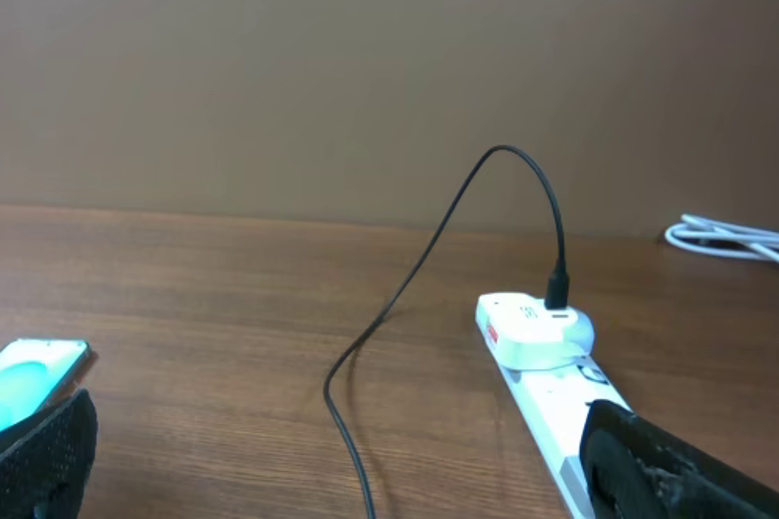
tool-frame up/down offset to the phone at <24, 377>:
0.18m down
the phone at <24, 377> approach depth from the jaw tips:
0.22m
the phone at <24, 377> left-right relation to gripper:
left
